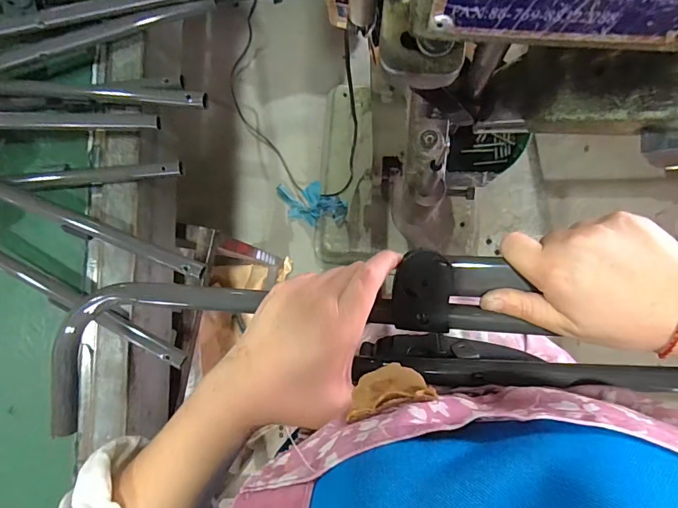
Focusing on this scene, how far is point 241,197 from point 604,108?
4.347 ft

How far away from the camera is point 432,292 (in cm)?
30.3

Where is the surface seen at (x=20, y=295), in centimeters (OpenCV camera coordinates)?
(-42.9, 5.6, 57.6)

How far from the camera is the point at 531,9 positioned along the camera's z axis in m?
0.105

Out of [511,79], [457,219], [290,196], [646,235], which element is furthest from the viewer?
[290,196]

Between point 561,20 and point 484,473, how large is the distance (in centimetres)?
15.3

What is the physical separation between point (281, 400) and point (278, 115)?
4.233ft

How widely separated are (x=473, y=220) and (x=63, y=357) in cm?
109.1

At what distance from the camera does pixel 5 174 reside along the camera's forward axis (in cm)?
55.4

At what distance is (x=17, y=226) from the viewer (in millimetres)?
552

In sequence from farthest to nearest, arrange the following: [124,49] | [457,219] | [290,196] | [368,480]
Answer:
[290,196], [457,219], [124,49], [368,480]

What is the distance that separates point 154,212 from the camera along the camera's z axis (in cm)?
56.0

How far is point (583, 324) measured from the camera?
0.267 metres

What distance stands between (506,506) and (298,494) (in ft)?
0.271

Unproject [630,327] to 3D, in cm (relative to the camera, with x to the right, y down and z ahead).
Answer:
(17.2, 4.3, 25.3)

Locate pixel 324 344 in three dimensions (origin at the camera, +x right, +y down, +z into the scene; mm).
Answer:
(-9, 57, 269)

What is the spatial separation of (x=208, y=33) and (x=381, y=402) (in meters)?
1.494

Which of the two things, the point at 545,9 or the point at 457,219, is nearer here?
the point at 545,9

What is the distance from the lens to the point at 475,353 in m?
0.327

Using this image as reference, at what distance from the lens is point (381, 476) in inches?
6.68

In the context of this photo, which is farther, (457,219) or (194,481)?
(457,219)

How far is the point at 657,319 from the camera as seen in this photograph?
0.246m

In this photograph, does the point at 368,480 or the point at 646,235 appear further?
the point at 646,235
